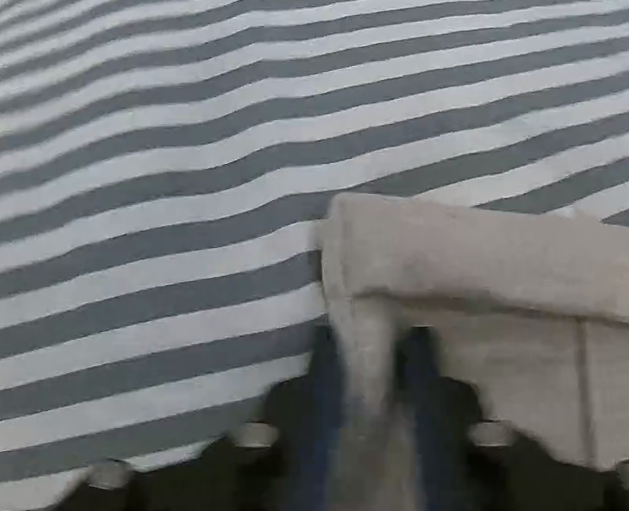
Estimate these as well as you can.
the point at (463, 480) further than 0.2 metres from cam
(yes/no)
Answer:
no
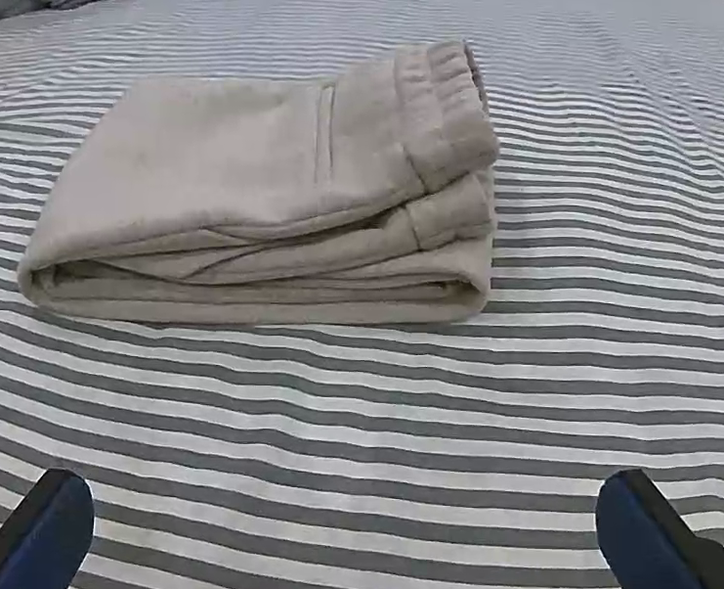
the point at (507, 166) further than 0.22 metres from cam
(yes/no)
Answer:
yes
